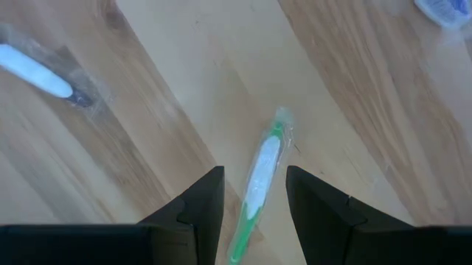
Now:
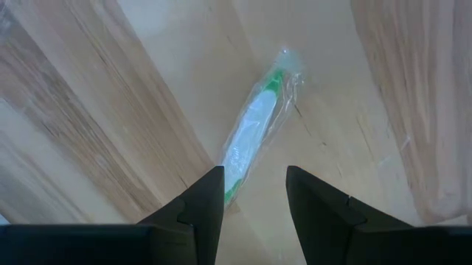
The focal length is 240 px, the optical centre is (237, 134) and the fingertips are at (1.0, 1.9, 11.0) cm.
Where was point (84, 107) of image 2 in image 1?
[144, 160]
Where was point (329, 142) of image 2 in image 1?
[325, 171]
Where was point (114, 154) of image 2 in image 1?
[162, 193]
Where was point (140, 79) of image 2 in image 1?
[182, 136]
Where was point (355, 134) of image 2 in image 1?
[345, 163]
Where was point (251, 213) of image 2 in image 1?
[274, 241]
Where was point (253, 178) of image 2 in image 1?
[271, 206]
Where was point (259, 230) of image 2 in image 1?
[282, 256]
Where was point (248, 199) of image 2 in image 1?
[270, 228]
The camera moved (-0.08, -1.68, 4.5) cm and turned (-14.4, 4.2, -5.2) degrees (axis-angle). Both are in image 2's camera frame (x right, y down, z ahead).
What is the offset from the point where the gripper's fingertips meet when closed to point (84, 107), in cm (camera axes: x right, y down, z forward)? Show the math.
Match in image 1: (144, 160)
Lens distortion: small
Without the rotation = (144, 160) rotated by (14.4, -4.2, 5.2) degrees = (123, 89)
Disparity in x = 123 - 84 = 39 px
Pixels from centre = 123 - 237 = -114 px
Depth = (focal length × move right - pixels from centre × move ahead) / disparity = (240 × (-0.08) - (-114) × 4.5) / 39 = (-19.2 - (-513)) / 39 = 493.8 / 39 = 12.7 cm
Right of the camera = (x - centre x) × depth / focal length = (84 - 237) × 12.7 / 240 = -8.1 cm
Down from the camera = (y - centre y) × depth / focal length = (107 - 134) × 12.7 / 240 = -1.4 cm
From the fingertips = (right, down, depth) - fingertips = (-8.1, -1.4, 12.7) - (1.0, 1.9, 11.0) = (-9.1, -3.3, 1.7) cm
Would the fingertips close on that exact spot? no
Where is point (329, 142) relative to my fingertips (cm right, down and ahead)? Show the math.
Match in image 1: (325, 171)
Lens distortion: small
Without the rotation = (325, 171) rotated by (14.4, -4.2, 5.2) degrees = (304, 117)
Disparity in x = 304 - 329 = -25 px
Pixels from centre = 304 - 237 = 67 px
Depth = (focal length × move right - pixels from centre × move ahead) / disparity = (240 × (-0.08) - 67 × 4.5) / (-25) = (-19.2 - 301.5) / (-25) = -320.7 / (-25) = 12.8 cm
Right of the camera = (x - centre x) × depth / focal length = (329 - 237) × 12.8 / 240 = 4.9 cm
Down from the camera = (y - centre y) × depth / focal length = (142 - 134) × 12.8 / 240 = 0.4 cm
From the fingertips = (right, down, depth) - fingertips = (4.9, 0.4, 12.8) - (1.0, 1.9, 11.0) = (3.9, -1.5, 1.8) cm
Would the fingertips close on that exact spot? no
